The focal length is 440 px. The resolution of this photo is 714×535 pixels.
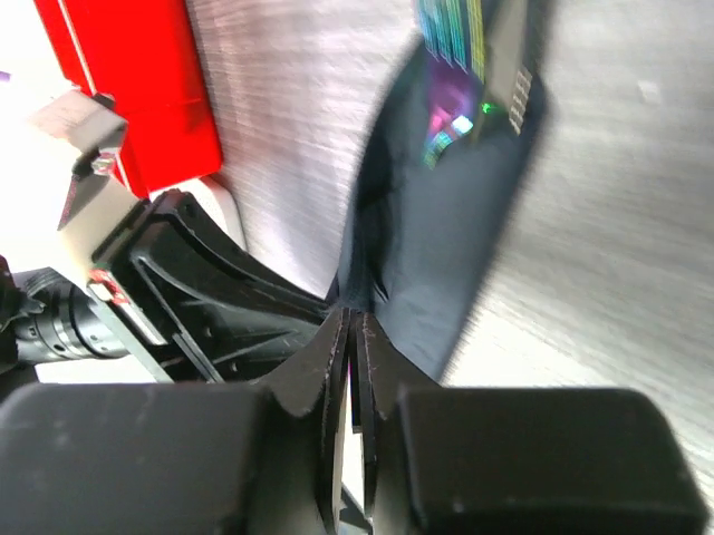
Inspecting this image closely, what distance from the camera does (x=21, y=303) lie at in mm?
211

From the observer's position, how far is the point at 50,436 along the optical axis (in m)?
0.032

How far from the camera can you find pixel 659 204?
10.1 centimetres

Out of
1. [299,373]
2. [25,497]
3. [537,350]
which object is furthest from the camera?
[537,350]

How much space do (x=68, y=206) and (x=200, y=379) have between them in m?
0.111

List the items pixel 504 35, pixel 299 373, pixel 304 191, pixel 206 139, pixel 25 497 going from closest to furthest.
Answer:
pixel 25 497 < pixel 299 373 < pixel 504 35 < pixel 304 191 < pixel 206 139

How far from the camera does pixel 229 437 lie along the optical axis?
36 millimetres

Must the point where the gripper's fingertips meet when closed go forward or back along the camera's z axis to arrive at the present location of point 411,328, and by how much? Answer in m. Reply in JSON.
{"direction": "forward", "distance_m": 0.053}

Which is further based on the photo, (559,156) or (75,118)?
(75,118)

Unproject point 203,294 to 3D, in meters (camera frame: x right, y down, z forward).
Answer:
(-0.071, 0.013, 0.199)

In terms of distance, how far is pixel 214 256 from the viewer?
0.218 meters

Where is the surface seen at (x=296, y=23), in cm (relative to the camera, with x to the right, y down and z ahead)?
(-2.9, -11.2, 20.0)

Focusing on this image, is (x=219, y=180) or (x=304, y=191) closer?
(x=304, y=191)

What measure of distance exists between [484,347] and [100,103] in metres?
0.185

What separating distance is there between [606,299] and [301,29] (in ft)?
0.558

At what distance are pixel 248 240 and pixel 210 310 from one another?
169 mm

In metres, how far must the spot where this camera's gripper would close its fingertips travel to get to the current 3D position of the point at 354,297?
0.065

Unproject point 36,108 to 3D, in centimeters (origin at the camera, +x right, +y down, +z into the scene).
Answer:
(-11.6, -5.7, 15.5)

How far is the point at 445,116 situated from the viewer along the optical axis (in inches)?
5.58

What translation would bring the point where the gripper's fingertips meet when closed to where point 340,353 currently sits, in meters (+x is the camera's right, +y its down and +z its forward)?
(-0.002, 0.004, -0.041)

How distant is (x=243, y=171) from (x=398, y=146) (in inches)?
7.67

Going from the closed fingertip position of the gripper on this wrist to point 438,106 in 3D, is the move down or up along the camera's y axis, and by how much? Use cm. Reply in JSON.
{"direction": "up", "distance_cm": 7.1}

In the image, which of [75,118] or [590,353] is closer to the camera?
[590,353]

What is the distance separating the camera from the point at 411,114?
0.154 meters

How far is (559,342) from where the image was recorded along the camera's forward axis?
0.140 m

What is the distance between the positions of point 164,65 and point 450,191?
0.253 meters

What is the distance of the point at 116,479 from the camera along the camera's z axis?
0.030m
